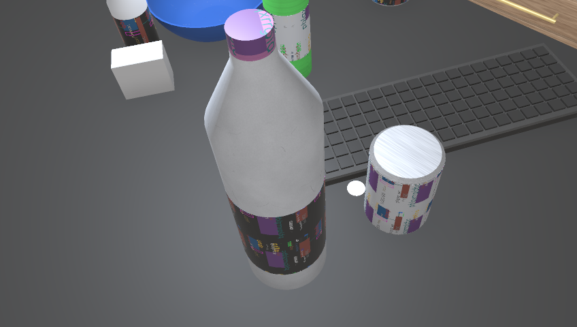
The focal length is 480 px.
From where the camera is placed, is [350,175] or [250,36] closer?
[250,36]

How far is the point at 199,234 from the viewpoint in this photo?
562 mm

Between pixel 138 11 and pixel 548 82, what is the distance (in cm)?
55.8

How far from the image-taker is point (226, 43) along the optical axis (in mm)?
759

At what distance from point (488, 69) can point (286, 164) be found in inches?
17.68

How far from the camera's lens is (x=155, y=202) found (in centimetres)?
59.2

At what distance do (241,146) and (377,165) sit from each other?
18.7 centimetres

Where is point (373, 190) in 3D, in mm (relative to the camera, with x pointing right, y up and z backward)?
(88, -28, -501)

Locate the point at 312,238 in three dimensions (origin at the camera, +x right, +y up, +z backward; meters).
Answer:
(0.022, -0.070, -0.446)

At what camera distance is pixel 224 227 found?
565 mm

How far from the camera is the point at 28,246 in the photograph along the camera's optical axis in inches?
22.40

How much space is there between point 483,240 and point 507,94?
0.217m

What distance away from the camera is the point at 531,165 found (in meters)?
0.585

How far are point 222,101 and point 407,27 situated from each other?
516mm

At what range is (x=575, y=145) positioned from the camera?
1.961 feet

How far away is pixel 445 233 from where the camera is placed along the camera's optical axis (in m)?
0.540

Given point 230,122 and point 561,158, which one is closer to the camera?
point 230,122

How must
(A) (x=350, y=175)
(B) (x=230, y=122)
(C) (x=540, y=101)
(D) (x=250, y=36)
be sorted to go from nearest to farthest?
(D) (x=250, y=36) → (B) (x=230, y=122) → (A) (x=350, y=175) → (C) (x=540, y=101)

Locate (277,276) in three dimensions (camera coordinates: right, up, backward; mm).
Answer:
(-11, -115, -489)

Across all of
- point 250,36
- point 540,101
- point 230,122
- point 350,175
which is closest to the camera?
point 250,36

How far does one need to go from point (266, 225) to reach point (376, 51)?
0.419 m

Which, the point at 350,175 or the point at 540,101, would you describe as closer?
the point at 350,175

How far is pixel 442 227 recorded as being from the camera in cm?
54.5
